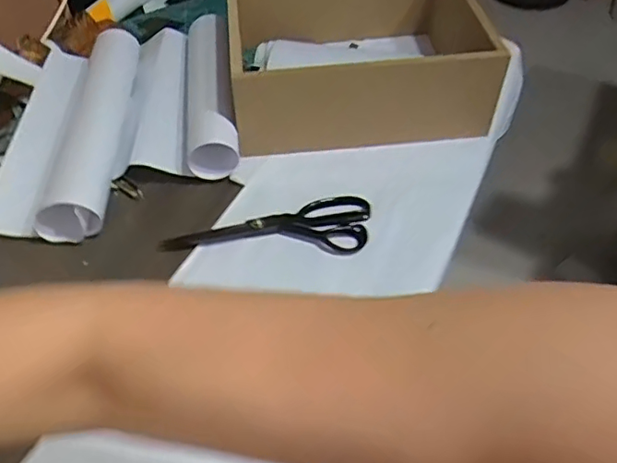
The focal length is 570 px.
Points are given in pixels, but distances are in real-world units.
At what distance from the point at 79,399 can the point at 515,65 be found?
888 millimetres

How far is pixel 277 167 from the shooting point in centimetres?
76.9

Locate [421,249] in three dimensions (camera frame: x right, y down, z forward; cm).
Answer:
(14.4, 2.3, 73.9)

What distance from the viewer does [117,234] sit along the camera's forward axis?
670mm

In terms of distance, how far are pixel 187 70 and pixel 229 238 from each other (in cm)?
32.6

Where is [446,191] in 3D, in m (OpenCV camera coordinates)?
(0.166, -0.048, 0.697)

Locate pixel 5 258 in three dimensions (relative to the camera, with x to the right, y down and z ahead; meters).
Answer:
(-0.360, 0.032, 0.655)

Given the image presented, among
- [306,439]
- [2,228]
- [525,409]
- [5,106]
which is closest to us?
[525,409]

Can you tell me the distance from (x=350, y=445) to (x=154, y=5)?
3.390 feet

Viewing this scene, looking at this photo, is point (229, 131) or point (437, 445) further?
point (229, 131)

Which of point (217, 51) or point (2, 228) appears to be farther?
point (217, 51)

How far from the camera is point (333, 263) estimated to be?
66.3 centimetres

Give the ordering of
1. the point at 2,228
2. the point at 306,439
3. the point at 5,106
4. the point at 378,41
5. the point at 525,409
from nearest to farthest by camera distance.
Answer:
the point at 525,409 < the point at 306,439 < the point at 2,228 < the point at 5,106 < the point at 378,41

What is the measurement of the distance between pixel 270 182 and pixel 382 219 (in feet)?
0.525

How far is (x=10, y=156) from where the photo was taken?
72.6 centimetres

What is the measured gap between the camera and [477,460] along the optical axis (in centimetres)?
20.4

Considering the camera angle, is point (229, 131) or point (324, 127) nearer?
point (229, 131)

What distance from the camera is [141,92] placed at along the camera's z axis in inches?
32.15

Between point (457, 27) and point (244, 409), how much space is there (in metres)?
0.800

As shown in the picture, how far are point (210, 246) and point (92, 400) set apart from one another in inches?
15.70

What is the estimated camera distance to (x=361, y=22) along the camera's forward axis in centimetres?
98.9

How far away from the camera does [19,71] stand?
0.812 m

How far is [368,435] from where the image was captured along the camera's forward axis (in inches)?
8.74
